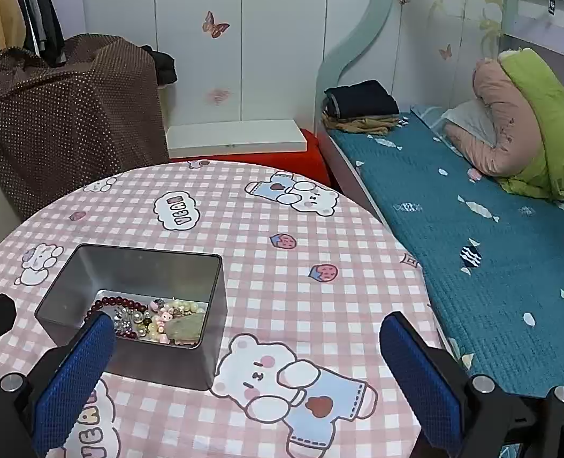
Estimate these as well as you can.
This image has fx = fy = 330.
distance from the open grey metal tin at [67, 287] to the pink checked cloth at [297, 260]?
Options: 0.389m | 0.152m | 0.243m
0.243m
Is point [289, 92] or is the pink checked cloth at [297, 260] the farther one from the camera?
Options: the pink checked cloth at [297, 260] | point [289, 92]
point [289, 92]
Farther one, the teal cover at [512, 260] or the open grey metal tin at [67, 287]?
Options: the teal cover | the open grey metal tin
the teal cover
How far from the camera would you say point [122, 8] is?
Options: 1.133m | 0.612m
1.133m
